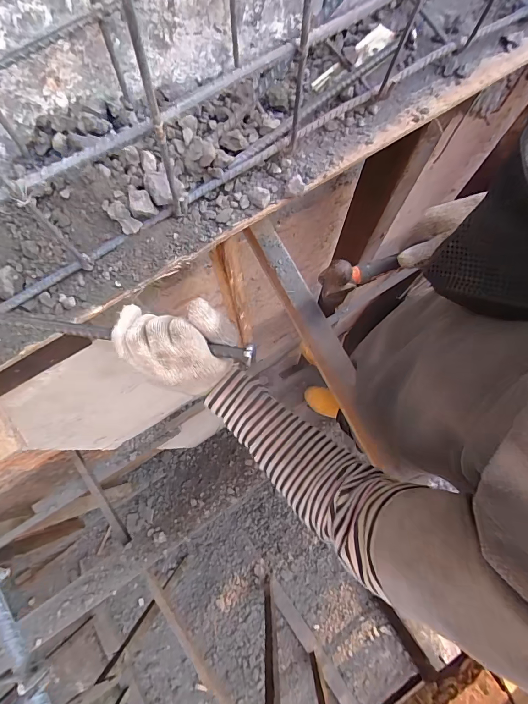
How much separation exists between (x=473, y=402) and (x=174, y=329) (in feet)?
0.816

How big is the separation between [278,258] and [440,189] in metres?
1.309

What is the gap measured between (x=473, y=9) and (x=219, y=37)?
39.8 centimetres

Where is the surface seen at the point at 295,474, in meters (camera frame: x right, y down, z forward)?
(0.035, 0.135, 0.395)

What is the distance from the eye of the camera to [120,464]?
1.479 meters

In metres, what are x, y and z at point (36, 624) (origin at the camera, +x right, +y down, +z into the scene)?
(-0.776, 0.930, 1.222)

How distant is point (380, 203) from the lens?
1161 millimetres

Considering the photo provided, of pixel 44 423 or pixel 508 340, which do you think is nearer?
pixel 508 340

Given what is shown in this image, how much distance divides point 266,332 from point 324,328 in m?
0.891

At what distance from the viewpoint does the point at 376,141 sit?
0.493m

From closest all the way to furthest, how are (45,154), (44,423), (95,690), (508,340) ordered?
1. (508,340)
2. (45,154)
3. (44,423)
4. (95,690)

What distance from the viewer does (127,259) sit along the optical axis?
43.6cm

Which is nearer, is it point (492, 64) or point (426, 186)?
point (492, 64)

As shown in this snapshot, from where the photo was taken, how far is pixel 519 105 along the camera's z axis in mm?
1118

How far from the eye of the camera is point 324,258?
1.344 metres

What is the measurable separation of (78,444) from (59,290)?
2.939 ft

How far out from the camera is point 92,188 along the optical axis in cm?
40.8

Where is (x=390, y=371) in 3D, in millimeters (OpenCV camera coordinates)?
(154, 24, 436)

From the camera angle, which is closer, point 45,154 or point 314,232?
point 45,154

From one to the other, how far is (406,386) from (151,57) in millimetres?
477

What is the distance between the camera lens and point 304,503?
0.380 meters

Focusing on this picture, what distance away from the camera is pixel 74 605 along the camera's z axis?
1.260 metres

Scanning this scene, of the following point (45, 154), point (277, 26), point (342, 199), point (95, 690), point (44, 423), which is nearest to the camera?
point (45, 154)
